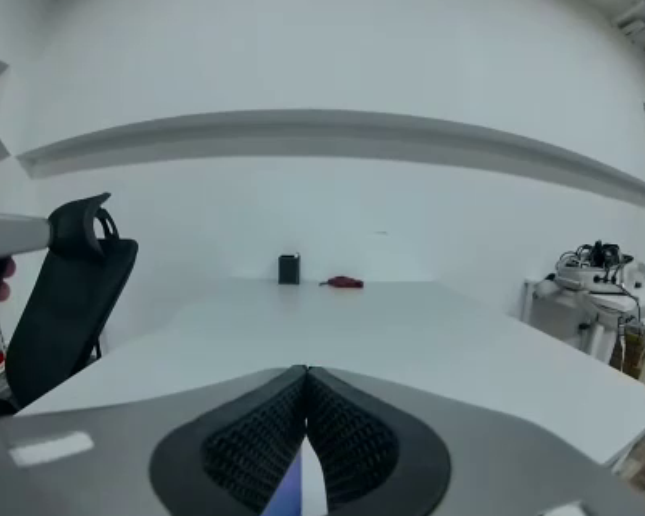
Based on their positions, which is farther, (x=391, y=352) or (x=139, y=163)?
(x=139, y=163)

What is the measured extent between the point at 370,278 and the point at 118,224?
9.188 ft

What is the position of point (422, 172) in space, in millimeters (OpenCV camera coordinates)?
(1008, -852, 2329)

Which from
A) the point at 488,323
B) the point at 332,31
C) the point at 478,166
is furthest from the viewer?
the point at 478,166

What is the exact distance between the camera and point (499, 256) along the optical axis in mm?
2479

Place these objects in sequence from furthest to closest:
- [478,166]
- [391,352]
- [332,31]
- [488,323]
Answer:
[478,166], [332,31], [488,323], [391,352]

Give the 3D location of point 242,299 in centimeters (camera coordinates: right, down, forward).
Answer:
(-52.5, 27.7, 155.8)

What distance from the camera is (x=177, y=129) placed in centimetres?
215.3

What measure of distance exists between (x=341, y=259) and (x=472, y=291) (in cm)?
151.5

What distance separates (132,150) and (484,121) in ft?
12.210

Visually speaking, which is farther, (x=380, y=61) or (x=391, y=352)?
(x=380, y=61)

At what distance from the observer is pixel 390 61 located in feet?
6.371

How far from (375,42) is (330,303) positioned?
95.99 inches

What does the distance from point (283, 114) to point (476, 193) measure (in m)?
2.129

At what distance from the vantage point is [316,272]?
2.378 metres

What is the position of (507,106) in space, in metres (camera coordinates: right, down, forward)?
(1.977, -1.577, 2.031)

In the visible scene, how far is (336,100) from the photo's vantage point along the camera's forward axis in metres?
1.980

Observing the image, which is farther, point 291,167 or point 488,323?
point 291,167

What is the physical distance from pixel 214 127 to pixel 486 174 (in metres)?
2.914

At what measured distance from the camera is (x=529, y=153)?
2362 millimetres

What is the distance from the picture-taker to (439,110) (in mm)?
2020

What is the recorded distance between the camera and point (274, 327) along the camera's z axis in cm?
111.2

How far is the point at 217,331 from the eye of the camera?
1.000 m
